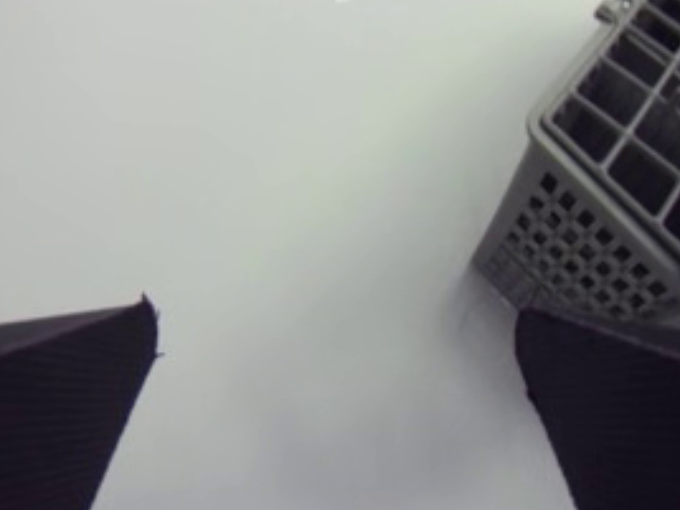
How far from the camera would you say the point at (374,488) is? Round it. 22cm
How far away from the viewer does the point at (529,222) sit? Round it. 18cm
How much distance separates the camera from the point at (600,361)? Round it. 8cm
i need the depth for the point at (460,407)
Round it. 23cm
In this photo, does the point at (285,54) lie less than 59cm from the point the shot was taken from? yes
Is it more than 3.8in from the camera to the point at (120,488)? yes
